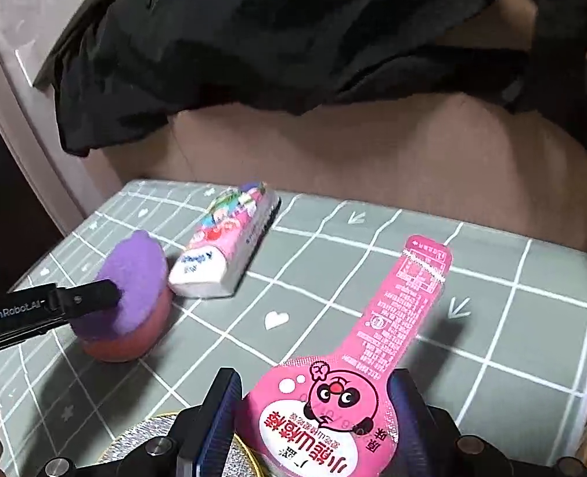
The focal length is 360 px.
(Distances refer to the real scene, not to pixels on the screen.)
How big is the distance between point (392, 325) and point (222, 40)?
0.649 ft

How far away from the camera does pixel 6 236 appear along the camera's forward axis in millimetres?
1458

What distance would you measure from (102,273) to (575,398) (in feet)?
1.043

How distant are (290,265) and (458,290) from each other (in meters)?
0.115

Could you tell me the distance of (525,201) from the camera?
0.186 metres

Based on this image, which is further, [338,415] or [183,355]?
[183,355]

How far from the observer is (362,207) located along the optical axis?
0.272 m

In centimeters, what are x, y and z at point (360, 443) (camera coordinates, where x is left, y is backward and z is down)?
(-2.0, -9.3, 6.1)

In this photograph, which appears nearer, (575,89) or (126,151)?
(575,89)

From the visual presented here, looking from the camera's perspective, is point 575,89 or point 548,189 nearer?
point 575,89

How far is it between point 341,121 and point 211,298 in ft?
0.517

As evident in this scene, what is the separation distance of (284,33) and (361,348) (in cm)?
18.1

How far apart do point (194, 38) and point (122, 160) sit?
419mm

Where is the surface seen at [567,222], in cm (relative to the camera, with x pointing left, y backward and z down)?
(-16.5, -17.1, -1.6)

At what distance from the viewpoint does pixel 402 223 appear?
24.3 centimetres

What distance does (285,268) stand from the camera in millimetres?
248

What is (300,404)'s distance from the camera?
0.338 feet

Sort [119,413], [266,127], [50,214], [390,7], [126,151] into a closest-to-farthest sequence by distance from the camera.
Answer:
[390,7], [119,413], [266,127], [126,151], [50,214]

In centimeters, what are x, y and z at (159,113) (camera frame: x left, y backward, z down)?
(15.7, -38.3, -15.1)

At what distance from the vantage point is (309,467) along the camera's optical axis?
0.089m

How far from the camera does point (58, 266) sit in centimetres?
40.8

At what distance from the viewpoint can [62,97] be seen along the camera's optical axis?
47.0 cm

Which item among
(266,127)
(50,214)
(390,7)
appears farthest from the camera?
(50,214)
